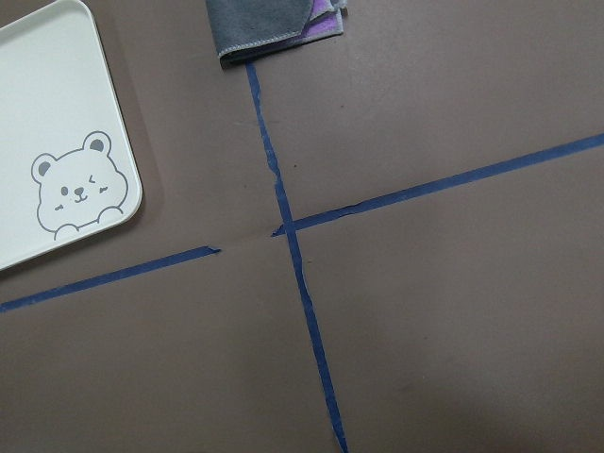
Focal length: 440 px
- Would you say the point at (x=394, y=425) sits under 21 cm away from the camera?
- No
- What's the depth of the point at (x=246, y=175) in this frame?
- I'd say 44.1 cm.
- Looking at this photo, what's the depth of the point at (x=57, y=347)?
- Depth: 46.4 cm.
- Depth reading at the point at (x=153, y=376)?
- 44.2 cm or so.
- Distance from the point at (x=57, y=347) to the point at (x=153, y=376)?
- Around 11.5 cm, point to point.
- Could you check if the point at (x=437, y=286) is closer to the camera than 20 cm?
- No
